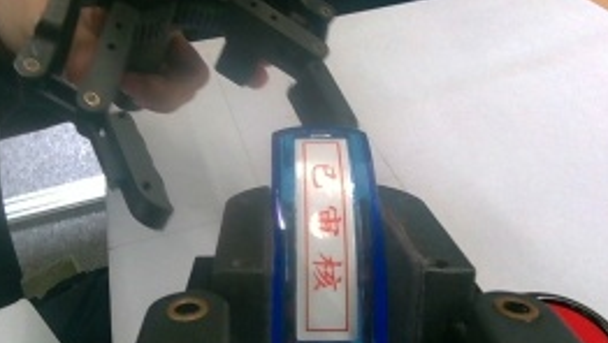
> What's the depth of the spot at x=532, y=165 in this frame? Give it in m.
Looks like 0.360 meters.
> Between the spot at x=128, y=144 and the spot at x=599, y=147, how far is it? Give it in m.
I get 0.334 meters.
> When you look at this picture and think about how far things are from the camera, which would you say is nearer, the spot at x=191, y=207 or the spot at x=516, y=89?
The spot at x=191, y=207 is in front.
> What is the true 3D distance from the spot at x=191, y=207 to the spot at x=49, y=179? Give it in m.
About 1.211 meters, straight-line.
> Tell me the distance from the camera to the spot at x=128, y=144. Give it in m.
The depth is 0.184 meters.
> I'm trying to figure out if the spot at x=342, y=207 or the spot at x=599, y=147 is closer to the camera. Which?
The spot at x=342, y=207 is nearer.
